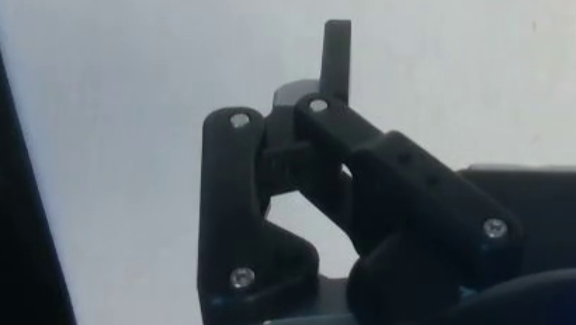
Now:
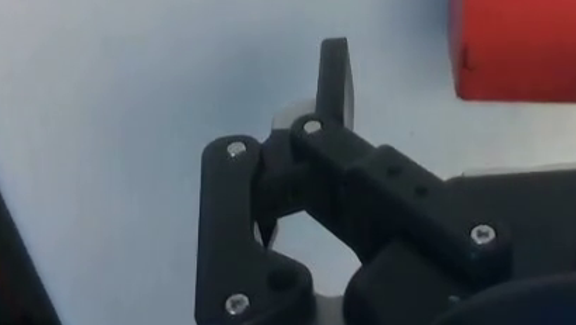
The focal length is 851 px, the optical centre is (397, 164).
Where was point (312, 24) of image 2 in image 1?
out of view
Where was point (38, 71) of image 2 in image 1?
out of view
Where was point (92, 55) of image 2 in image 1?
out of view
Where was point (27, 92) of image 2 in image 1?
out of view
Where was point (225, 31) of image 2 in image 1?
out of view
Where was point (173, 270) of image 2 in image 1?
out of view
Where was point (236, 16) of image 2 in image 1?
out of view
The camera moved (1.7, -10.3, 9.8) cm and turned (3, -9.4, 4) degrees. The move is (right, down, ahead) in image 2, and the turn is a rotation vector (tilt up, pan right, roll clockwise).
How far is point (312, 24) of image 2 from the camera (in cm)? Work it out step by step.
Same point in image 1: out of view, so can't triangulate
Depth by eye ~ 30.4 cm
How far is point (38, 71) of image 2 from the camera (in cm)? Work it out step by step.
Same point in image 1: out of view, so can't triangulate
Depth by eye ~ 31.7 cm
